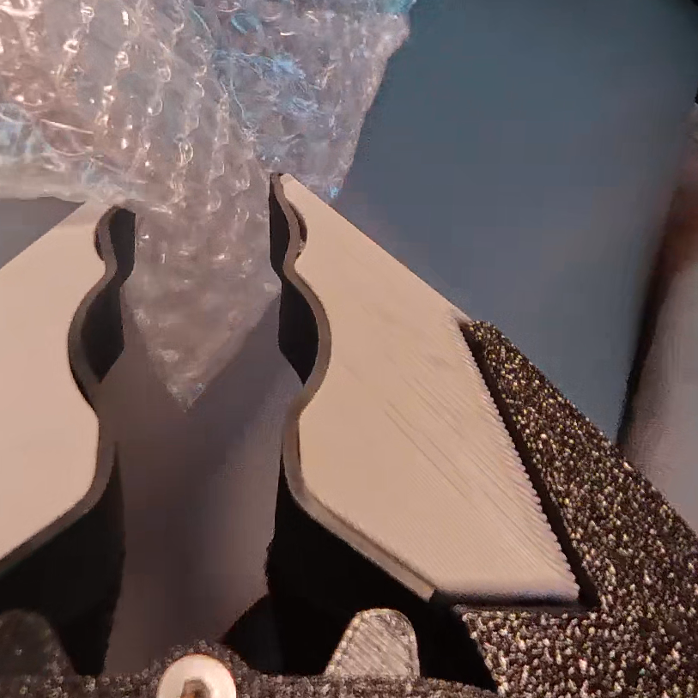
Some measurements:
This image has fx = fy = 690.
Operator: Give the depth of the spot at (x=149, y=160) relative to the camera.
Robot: Estimated at 13.2 cm.
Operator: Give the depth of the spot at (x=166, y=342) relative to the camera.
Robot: Estimated at 15.0 cm.
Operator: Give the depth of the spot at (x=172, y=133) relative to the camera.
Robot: Estimated at 14.1 cm.
